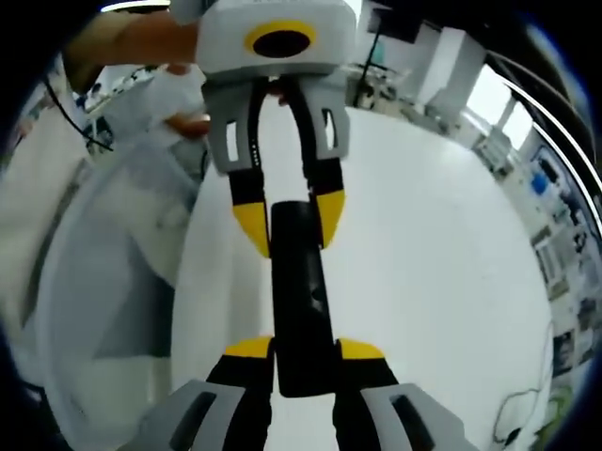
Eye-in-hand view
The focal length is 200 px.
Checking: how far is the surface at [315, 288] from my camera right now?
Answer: 126 mm or so.
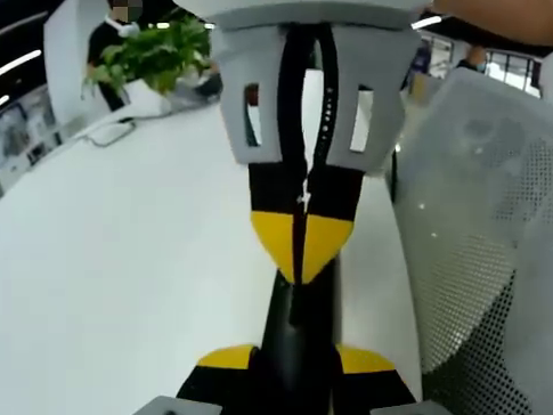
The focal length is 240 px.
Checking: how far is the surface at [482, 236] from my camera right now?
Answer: 121 mm or so.
